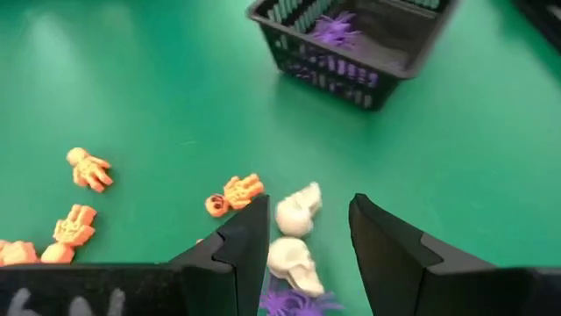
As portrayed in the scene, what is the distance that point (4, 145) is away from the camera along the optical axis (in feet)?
0.689

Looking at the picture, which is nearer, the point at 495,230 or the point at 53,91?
the point at 495,230

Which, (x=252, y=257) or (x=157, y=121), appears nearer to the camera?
(x=252, y=257)

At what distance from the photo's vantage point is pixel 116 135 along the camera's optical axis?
0.209 m

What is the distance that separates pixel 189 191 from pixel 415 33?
0.233 meters

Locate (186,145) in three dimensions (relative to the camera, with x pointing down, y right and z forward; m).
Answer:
(-0.010, -0.068, 0.201)

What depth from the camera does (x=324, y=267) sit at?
0.505 ft

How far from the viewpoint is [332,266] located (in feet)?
0.504

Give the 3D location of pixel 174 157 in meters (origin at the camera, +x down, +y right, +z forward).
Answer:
(-0.001, -0.074, 0.196)

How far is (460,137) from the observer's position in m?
0.192

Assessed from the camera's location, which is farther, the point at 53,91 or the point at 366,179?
the point at 53,91

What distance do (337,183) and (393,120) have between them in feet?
0.216

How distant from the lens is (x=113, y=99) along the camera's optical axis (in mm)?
228

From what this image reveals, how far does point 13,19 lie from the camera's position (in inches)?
11.41

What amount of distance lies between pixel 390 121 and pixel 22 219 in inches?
9.90

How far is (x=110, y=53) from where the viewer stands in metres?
0.257

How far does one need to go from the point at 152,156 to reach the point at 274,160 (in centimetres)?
8.5

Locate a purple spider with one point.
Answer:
[301,305]
